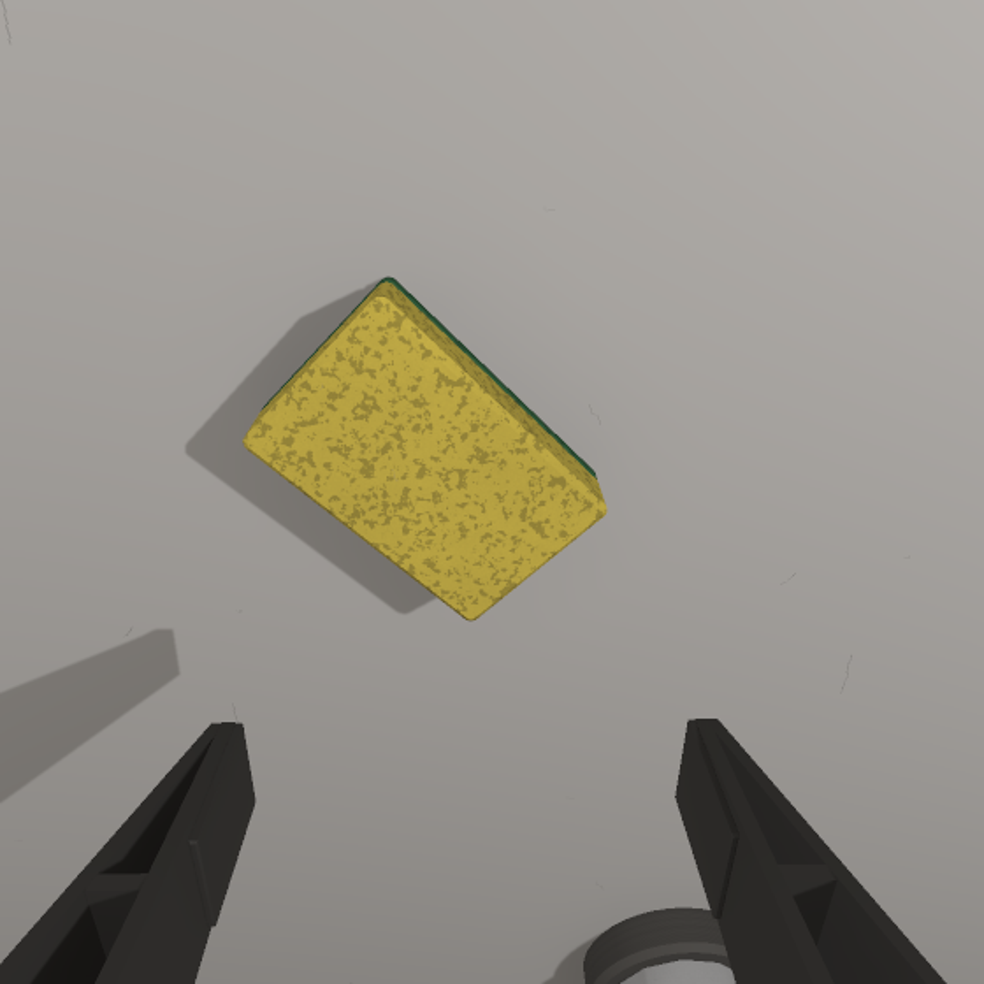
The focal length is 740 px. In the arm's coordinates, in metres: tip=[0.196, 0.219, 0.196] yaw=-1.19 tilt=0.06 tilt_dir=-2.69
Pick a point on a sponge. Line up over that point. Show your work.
Sponge: at (426, 454)
Going straight down, the gripper lands at: (466, 469)
Gap right in the picture: about -0.012 m
Gap up in the picture: about 0.005 m
Picture right, in the arm's axes = (cos(yaw), sin(yaw)) = (cos(-1.19), sin(-1.19)) = (0.372, -0.928)
Picture up, in the arm's axes = (-sin(yaw), cos(yaw)) = (0.928, 0.372)
Move = gap right * picture right + gap up * picture up = -0.012 * (0.372, -0.928) + 0.005 * (0.928, 0.372) = (0.000, 0.013) m
New position = tip + move = (0.196, 0.219) + (0.000, 0.013) = (0.196, 0.232) m
Length of the move = sqrt(0.000^2 + 0.013^2) = 0.013 m
Lined up before the move (within 0.02 m)? 0.013 < 0.02, so yes
